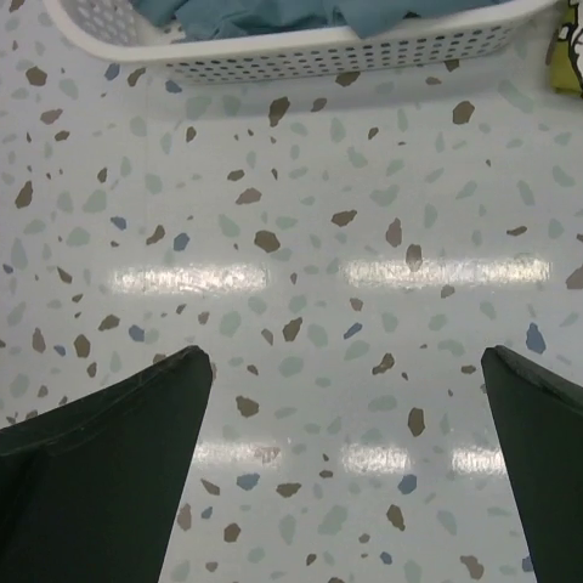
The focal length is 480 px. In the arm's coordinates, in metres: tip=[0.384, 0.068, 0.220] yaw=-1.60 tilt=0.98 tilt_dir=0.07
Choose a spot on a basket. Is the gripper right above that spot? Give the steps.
Basket: at (315, 51)
Going straight down, the gripper lands at: (389, 350)
Offset right in the image ≈ -0.042 m
Offset up in the image ≈ 0.191 m
Image right, in the arm's axes = (cos(yaw), sin(yaw)) = (cos(-1.60), sin(-1.60)) = (-0.029, -1.000)
Image up, in the arm's axes = (-sin(yaw), cos(yaw)) = (1.000, -0.029)
Move = offset right · image right + offset up · image up = -0.042 · (-0.029, -1.000) + 0.191 · (1.000, -0.029) = (0.192, 0.036) m
New position = tip + move = (0.384, 0.068) + (0.192, 0.036) = (0.576, 0.104) m
Length of the move = √(0.192² + 0.036²) = 0.195 m
Lined up (within 0.02 m)? 0.195 ≥ 0.02, so no
